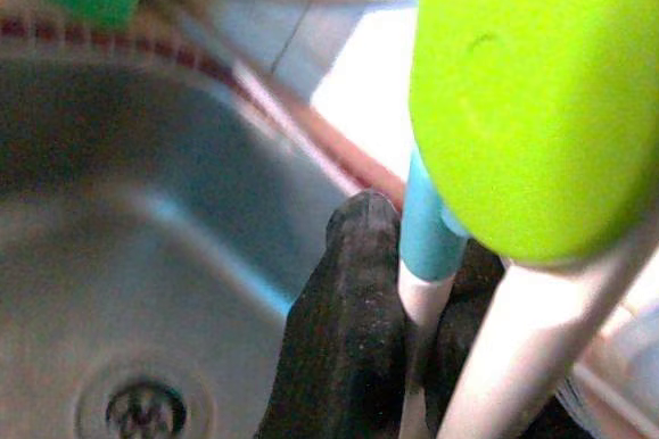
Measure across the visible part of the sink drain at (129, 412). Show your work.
Actual span ≈ 8.0 cm
Endpoints: (77, 412), (209, 412)
Span in pixels = 209 - 77 = 132 px
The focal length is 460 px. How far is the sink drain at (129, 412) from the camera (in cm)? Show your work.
Distance = focal length × actual span / span in pixels = 460 × 8.0 / 132 = 27.9 cm
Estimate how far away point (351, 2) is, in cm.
43.3
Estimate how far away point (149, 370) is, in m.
0.316
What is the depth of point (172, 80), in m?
0.376
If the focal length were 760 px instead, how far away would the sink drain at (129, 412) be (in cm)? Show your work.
Distance = focal length × actual span / span in pixels = 760 × 8.0 / 132 = 46.1 cm
